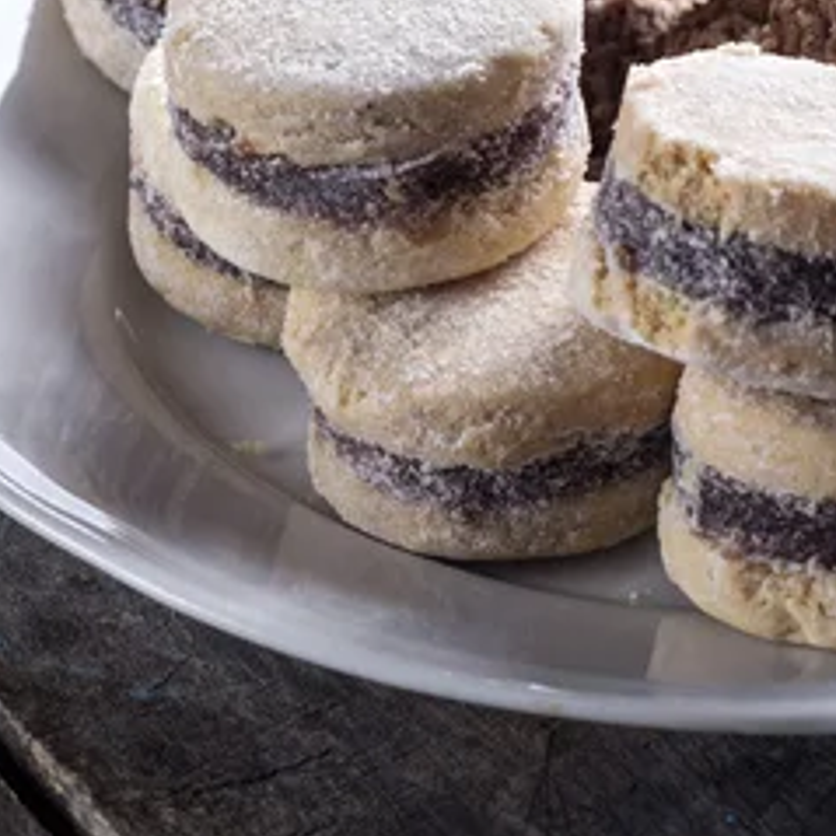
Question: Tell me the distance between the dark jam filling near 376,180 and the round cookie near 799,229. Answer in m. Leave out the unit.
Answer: 0.062

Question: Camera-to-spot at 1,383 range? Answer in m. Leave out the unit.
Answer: 0.619

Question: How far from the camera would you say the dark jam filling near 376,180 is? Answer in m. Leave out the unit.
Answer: 0.595

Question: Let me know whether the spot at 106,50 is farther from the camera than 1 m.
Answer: no

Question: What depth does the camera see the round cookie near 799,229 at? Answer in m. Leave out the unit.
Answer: 0.556

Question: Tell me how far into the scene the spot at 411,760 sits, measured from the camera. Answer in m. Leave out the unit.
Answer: 0.591

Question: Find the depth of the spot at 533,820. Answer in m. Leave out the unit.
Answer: 0.582

